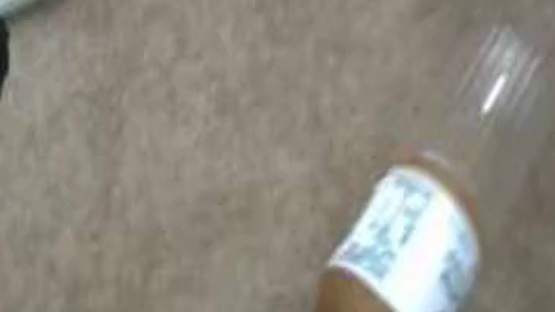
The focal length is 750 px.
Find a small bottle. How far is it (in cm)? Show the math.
Location: (396, 281)
Endpoints: (361, 215), (474, 275)
Size in pixels = sqrt((474 - 361)^2 + (275 - 215)^2) = 128 px
Physical size ≈ 5.1 cm
Distance = focal length * physical size / size in pixels = 750 * 5.1 / 128 = 29.9 cm
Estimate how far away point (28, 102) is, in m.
0.41
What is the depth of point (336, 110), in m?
0.41
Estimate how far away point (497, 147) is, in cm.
39.0
